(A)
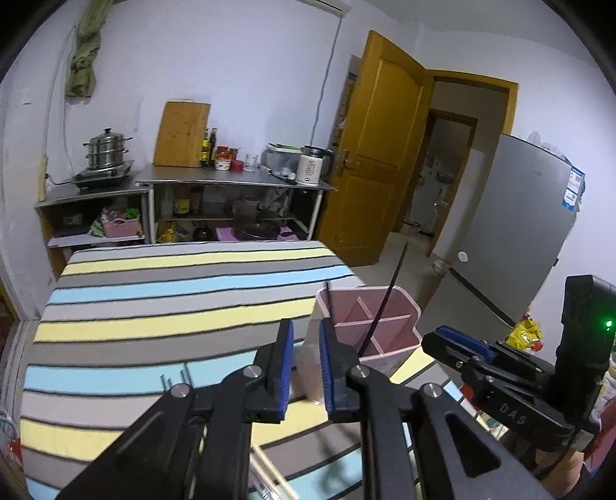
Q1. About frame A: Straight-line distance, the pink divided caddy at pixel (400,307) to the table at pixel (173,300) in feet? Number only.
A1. 1.3

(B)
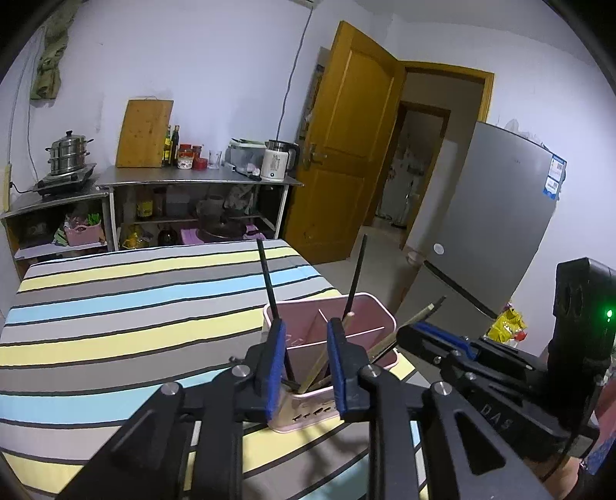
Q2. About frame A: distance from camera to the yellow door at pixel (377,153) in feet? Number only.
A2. 5.0

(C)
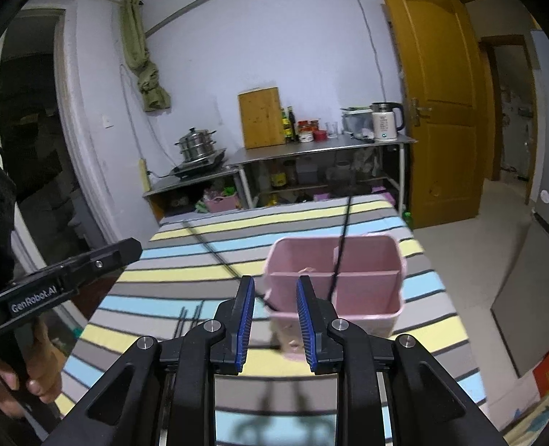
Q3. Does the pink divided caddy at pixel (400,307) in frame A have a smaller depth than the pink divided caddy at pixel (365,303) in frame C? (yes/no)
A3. no

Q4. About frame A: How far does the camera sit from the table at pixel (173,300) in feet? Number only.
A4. 1.3

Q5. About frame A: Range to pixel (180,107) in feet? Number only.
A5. 3.5

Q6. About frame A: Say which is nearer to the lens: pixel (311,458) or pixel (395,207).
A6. pixel (311,458)

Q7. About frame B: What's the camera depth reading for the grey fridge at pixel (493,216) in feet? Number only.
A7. 2.5

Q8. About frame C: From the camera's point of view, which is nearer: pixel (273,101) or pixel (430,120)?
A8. pixel (430,120)

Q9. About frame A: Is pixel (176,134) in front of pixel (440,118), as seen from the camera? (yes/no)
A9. yes

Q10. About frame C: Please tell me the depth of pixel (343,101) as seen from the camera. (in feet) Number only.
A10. 4.6

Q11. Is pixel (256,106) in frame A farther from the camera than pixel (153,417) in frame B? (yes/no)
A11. yes

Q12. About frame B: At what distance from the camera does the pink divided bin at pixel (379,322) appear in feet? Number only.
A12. 0.9

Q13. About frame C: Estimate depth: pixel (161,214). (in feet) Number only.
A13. 4.9

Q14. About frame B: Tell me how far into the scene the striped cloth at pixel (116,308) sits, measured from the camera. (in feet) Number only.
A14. 1.0

